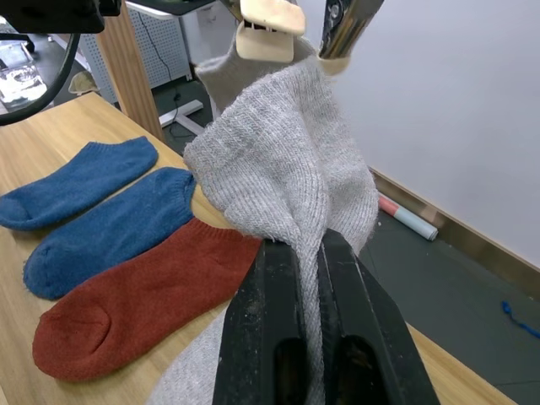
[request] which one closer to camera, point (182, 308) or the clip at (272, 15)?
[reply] clip at (272, 15)
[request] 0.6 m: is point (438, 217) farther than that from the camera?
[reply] yes
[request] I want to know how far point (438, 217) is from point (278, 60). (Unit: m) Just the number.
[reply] 1.172
